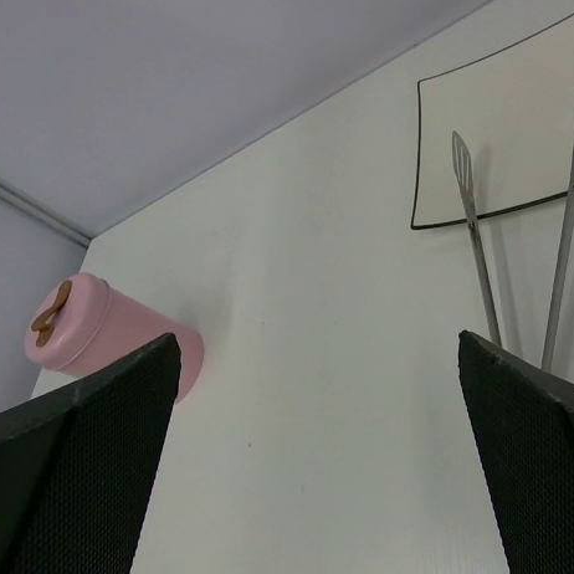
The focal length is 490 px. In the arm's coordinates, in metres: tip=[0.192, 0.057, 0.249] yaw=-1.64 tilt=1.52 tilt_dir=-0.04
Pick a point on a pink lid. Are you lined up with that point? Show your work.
Pink lid: pixel (77, 322)
Going straight down, the gripper lands at: (543, 493)
Gap right in the image: about -0.351 m
Gap up in the image: about 0.179 m
Image right, in the arm's axes = (cos(yaw), sin(yaw)) = (cos(-1.64), sin(-1.64)) = (-0.069, -0.998)
Image up, in the arm's axes = (-sin(yaw), cos(yaw)) = (0.998, -0.069)
Move = gap right * image right + gap up * image up = -0.351 * (-0.069, -0.998) + 0.179 * (0.998, -0.069) = (0.203, 0.338) m
Target = tip + move = (0.192, 0.057) + (0.203, 0.338) = (0.395, 0.395) m
Distance to move = sqrt(0.203^2 + 0.338^2) = 0.394 m
Lined up (within 0.02 m)? 0.394 >= 0.02, so no
